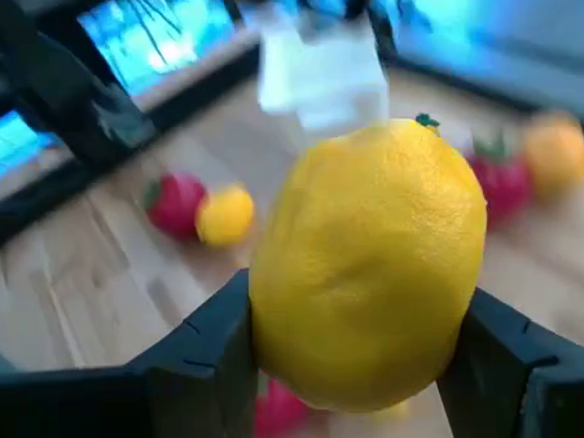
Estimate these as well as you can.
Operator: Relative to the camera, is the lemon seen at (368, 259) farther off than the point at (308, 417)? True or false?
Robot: False
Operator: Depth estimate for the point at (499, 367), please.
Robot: Approx. 67 mm
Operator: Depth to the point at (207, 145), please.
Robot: Approx. 570 mm
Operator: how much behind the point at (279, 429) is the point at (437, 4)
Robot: Approx. 2045 mm
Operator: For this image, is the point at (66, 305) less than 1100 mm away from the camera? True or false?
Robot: True
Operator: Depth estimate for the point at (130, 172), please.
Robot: Approx. 583 mm
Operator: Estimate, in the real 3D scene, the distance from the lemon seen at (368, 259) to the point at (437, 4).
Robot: Approx. 2682 mm
